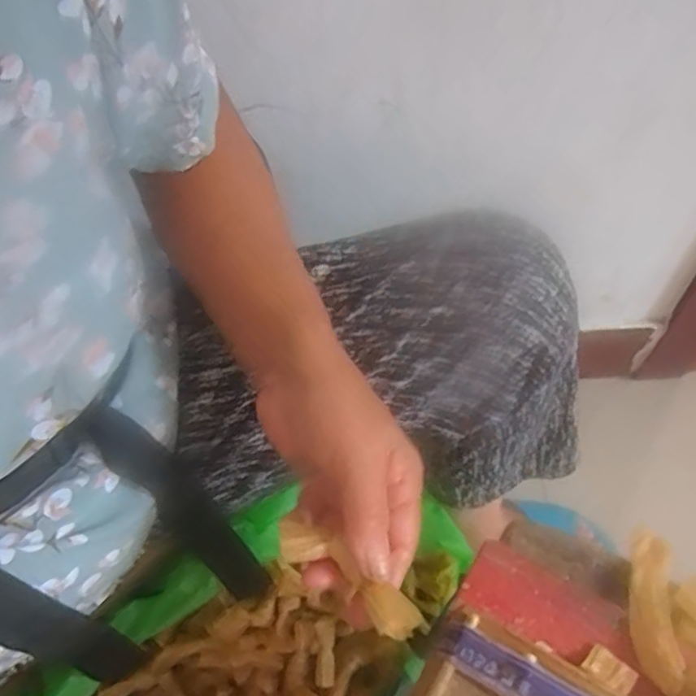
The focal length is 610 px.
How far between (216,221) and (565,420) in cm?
32.4

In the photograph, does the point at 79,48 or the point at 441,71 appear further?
the point at 441,71

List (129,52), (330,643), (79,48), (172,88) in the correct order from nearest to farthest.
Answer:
(79,48) → (129,52) → (172,88) → (330,643)

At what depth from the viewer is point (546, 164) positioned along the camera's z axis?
1.950 feet

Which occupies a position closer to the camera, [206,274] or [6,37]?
[6,37]

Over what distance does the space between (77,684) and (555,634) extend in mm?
400

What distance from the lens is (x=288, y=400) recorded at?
0.309 meters

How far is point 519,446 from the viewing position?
1.571 feet

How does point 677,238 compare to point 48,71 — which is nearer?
point 48,71

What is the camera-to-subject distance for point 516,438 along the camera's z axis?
0.466 meters

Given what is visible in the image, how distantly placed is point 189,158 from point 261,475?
21.1 cm

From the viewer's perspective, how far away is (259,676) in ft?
1.679

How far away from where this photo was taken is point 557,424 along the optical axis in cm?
50.7

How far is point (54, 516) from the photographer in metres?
0.312

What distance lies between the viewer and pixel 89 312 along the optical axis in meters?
0.281

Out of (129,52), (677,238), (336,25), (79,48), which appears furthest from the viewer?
(677,238)

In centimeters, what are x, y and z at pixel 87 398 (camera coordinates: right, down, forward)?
(-12.5, 2.4, 29.3)

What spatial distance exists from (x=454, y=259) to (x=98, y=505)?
244 mm

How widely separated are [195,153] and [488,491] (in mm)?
380

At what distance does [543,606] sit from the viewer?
0.286 metres

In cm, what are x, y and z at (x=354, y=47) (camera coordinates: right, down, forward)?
(0.5, -22.9, 46.6)

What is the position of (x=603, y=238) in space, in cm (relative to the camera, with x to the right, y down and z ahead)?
(27.3, -11.7, 65.1)

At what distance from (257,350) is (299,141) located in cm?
26.2
